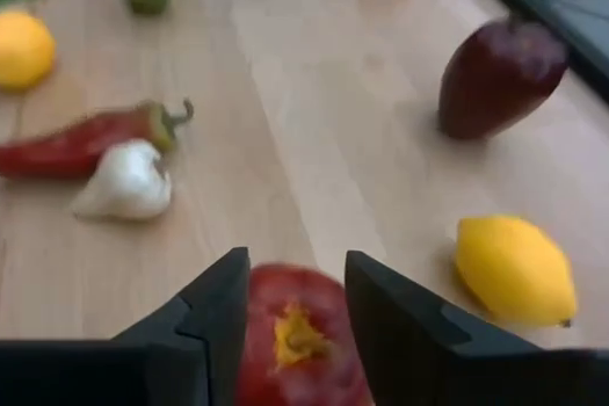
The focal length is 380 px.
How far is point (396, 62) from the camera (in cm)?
35.2
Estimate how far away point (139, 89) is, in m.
0.316
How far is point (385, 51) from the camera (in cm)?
36.0
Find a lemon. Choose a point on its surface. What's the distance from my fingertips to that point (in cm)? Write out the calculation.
Where the fingertips would meet: at (303, 262), depth ≈ 10.9 cm
Lemon: at (512, 261), depth ≈ 19.8 cm
Forward = object depth − fingertip depth = 19.8 − 10.9 = 8.9 cm
Right of the fingertips ≈ 11.9 cm
Down from the fingertips ≈ 1.5 cm
Straight-line distance = √(forward² + right² + down²) = √(8.9² + 11.9² + 1.5²) = 14.9 cm
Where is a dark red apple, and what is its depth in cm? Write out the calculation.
Position in the image: (507, 67)
Opposite edges: (461, 45), (528, 113)
Apparent size = √((528 − 461)² + (113 − 45)²) = 95 px
Real size ≈ 6.6 cm
Distance = focal length × real size ÷ apparent size = 380 × 6.6 ÷ 95 = 26.4 cm
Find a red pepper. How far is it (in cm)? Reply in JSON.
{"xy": [60, 154], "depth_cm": 23.9}
